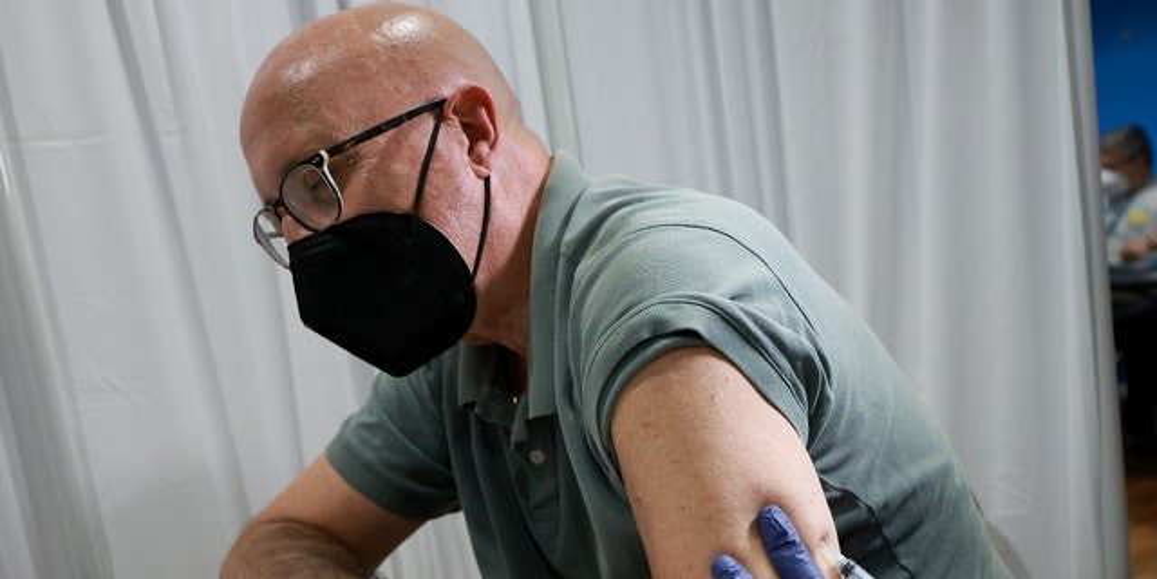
> In the actual world, the eyeglasses @ (319,189) is how far from the black face mask @ (385,288) (cm)?
Roughly 7.9 cm.
> Would a ruler show the black face mask @ (385,288) as wider than 30 cm? Reply YES or NO.
NO
> What's the physical length of the eyeglasses @ (319,189) (cm)?
I'd put the eyeglasses @ (319,189) at 15.6 cm.
> Give the depth of the black face mask @ (385,288) relative to the camera. (in cm)
The depth is 88.1 cm.
